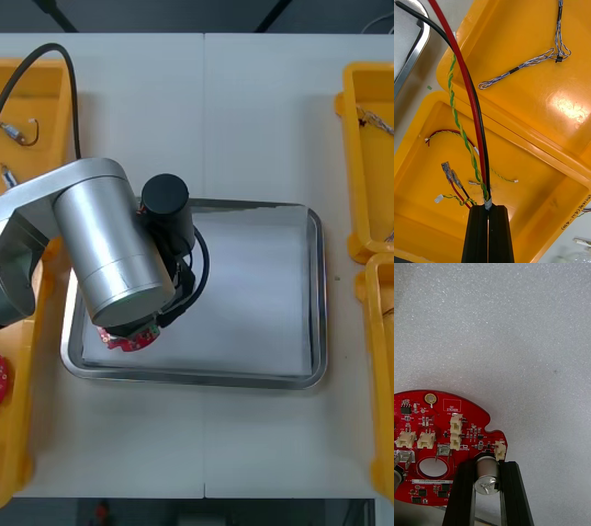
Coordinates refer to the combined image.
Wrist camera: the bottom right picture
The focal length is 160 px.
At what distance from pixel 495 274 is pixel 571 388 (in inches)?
3.35

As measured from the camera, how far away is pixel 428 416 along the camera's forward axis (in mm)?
99

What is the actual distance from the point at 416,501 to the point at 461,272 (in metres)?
0.15

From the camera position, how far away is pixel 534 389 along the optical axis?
0.363 feet

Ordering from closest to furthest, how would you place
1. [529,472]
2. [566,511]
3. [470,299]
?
[470,299] → [529,472] → [566,511]

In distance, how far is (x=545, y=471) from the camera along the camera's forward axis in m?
0.14

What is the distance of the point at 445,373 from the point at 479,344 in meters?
0.03

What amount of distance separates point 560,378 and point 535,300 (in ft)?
0.17

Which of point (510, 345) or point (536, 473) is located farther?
point (536, 473)

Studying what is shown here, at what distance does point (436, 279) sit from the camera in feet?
0.27

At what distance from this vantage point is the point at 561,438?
13.0 cm

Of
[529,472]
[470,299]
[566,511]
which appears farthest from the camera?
[566,511]

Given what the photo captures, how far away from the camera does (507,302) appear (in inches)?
3.47

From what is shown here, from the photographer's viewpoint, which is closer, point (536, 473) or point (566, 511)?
point (536, 473)

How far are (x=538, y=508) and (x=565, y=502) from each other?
0.03m

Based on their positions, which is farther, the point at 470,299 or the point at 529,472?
the point at 529,472

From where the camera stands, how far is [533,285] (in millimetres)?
85

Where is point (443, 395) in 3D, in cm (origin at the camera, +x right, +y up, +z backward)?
(-2.7, -0.3, -9.5)

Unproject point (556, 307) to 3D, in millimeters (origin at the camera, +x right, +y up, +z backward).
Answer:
(38, 47, -90)

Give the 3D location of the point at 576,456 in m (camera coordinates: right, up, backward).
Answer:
(0.077, -0.057, -0.139)

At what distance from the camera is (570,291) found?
0.09 metres

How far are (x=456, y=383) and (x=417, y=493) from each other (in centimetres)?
8.8

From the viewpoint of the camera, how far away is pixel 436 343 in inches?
3.73
